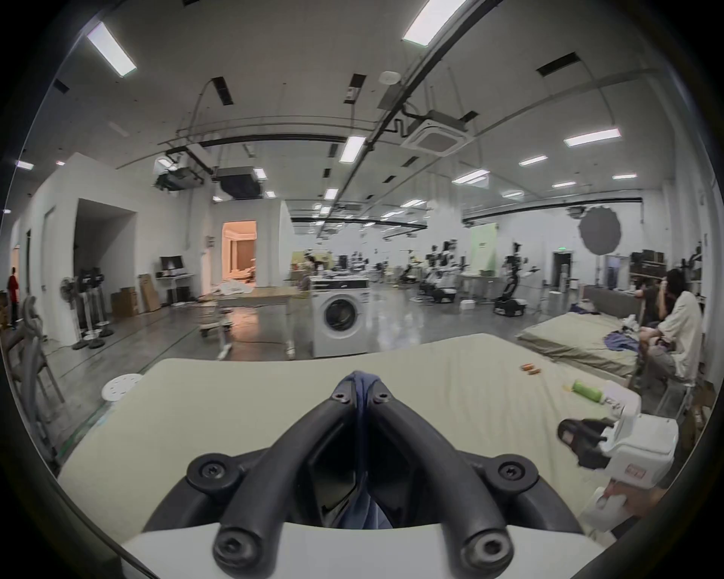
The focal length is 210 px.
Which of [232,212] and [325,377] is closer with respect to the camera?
[325,377]

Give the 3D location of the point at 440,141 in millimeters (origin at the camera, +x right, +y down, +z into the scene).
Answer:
(1388, -2650, 3062)

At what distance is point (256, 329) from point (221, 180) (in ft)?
14.00

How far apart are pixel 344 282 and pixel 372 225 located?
6.93 metres

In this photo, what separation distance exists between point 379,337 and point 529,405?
7.910ft

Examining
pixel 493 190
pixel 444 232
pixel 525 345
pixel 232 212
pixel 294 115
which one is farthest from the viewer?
pixel 493 190

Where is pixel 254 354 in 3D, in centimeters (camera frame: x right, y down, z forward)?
(-121.3, 72.5, 213.2)

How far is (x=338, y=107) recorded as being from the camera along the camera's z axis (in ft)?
14.04

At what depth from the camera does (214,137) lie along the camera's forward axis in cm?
431.1

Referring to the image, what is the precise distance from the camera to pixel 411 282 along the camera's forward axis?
8.51 metres

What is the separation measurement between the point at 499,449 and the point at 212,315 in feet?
15.34

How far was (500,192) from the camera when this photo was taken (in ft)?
27.03

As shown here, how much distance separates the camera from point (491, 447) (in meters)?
0.40

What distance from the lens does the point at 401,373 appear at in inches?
33.53

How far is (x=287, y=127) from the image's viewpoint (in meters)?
4.78

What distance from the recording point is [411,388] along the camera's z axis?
73.5cm

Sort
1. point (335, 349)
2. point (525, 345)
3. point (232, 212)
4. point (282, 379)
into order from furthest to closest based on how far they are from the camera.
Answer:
point (232, 212), point (335, 349), point (525, 345), point (282, 379)

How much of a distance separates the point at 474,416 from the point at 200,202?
23.697ft

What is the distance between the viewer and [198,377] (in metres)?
0.68

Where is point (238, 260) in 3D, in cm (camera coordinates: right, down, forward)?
(-418.9, -98.9, 637.9)

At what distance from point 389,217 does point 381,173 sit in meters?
2.19

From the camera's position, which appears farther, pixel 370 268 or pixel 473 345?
pixel 370 268

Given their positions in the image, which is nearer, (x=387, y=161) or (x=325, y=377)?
(x=325, y=377)
